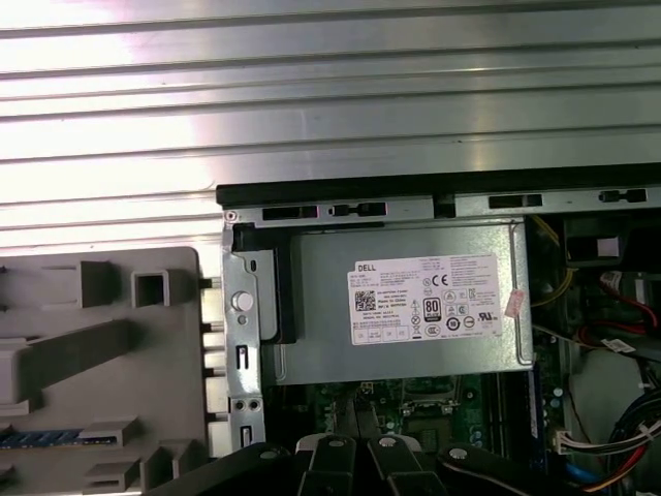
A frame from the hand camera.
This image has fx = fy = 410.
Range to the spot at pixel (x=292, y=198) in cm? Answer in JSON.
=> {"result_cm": 19.8}
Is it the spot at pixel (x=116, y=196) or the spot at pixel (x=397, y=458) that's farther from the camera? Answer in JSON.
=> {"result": "spot at pixel (x=116, y=196)"}
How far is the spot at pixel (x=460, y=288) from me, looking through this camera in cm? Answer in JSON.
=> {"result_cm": 21.0}
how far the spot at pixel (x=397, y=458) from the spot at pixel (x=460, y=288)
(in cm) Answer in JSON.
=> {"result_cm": 12.3}
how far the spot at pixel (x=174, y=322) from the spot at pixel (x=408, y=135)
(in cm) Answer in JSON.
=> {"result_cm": 27.0}
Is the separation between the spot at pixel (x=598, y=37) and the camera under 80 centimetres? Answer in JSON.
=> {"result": true}
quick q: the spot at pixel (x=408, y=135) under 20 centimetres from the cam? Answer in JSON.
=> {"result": false}
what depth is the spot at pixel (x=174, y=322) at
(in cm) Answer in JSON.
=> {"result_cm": 36.1}
